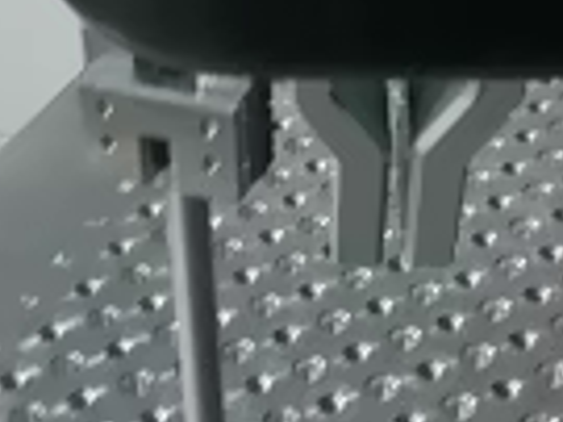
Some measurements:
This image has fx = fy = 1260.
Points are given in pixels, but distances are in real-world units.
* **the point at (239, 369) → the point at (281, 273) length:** 4.1 centimeters
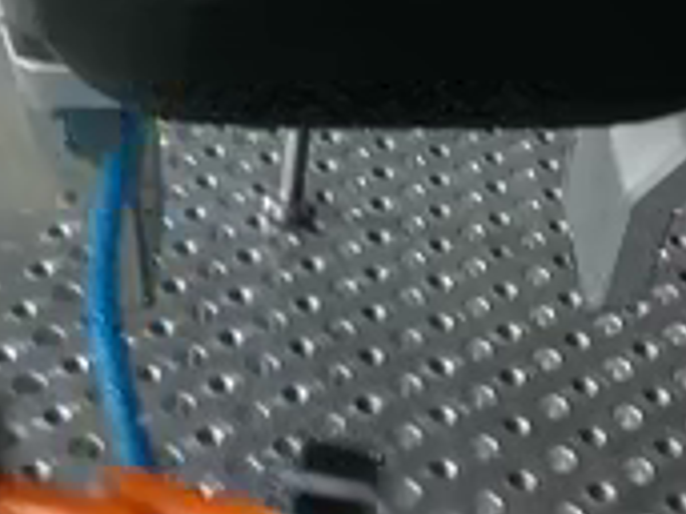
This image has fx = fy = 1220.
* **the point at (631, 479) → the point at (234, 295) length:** 12.4 centimeters
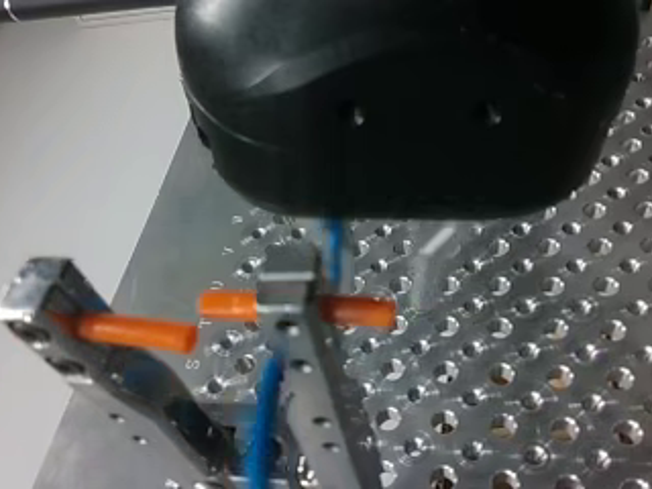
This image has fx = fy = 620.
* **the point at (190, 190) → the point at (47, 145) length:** 146.6 centimeters
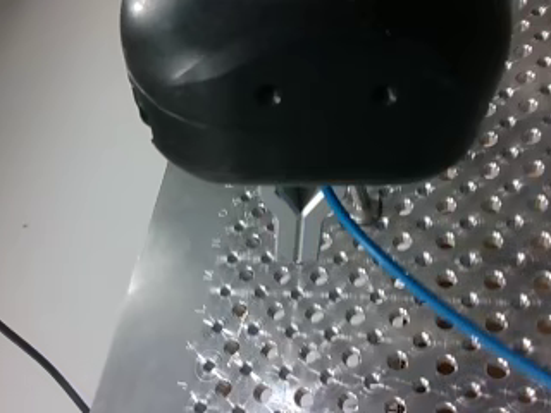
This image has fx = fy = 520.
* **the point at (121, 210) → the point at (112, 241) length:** 9.1 centimeters
